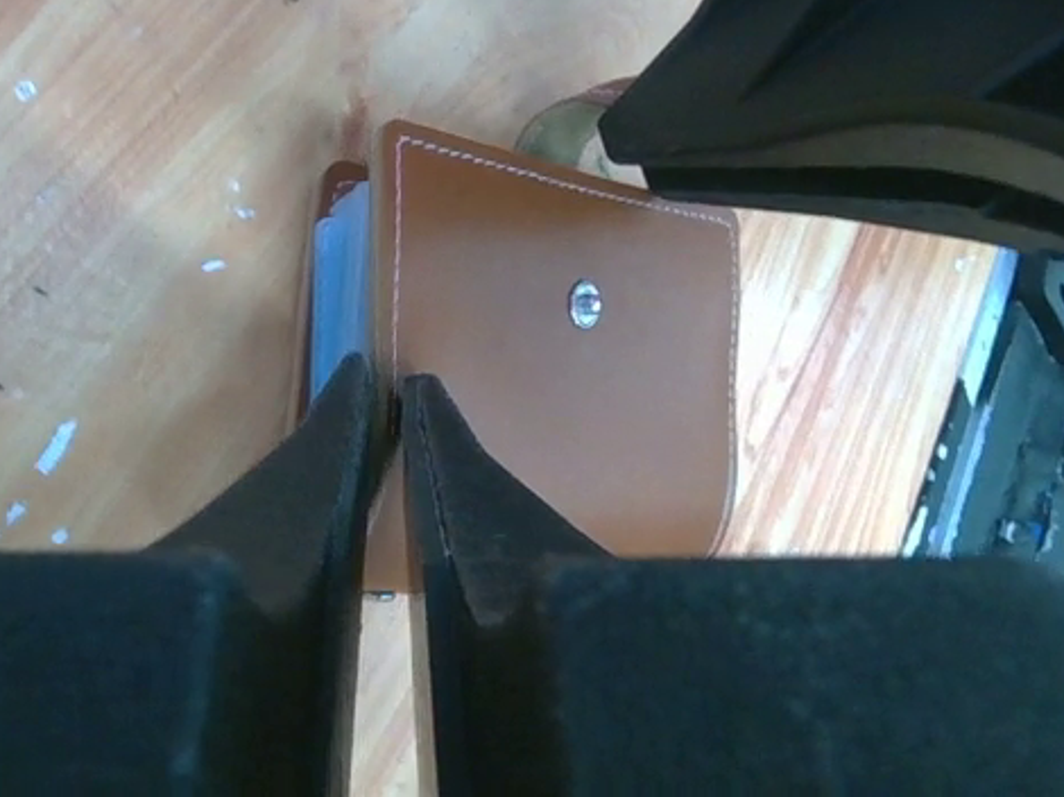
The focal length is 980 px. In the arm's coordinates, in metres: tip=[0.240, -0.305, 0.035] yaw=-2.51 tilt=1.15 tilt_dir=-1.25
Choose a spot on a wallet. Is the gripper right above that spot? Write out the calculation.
Wallet: at (553, 281)
Where the gripper would land: (306, 390)
Gap right in the picture ~ 0.031 m
Gap up in the picture ~ 0.020 m
Picture right, in the arm's axes = (cos(yaw), sin(yaw)) = (cos(-2.51), sin(-2.51)) = (-0.807, -0.590)
Picture up, in the arm's axes = (-sin(yaw), cos(yaw)) = (0.590, -0.807)
Move = gap right * picture right + gap up * picture up = 0.031 * (-0.807, -0.590) + 0.020 * (0.590, -0.807) = (-0.013, -0.034) m
Goal = tip + move = (0.240, -0.305) + (-0.013, -0.034) = (0.227, -0.339) m
Length of the move = sqrt((-0.013)**2 + (-0.034)**2) = 0.036 m
Lined up (within 0.02 m)? 0.036 >= 0.02, so no
